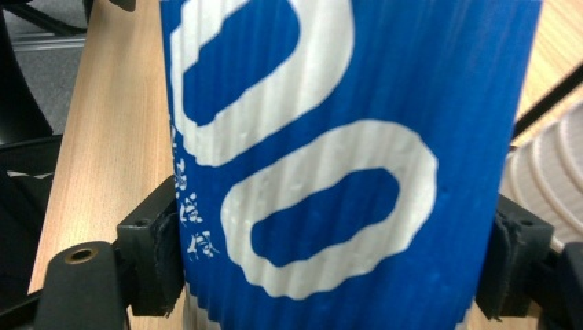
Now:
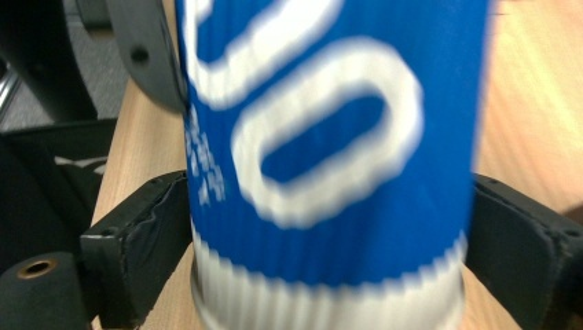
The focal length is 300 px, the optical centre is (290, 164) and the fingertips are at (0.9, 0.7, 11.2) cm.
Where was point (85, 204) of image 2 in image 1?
[38, 208]
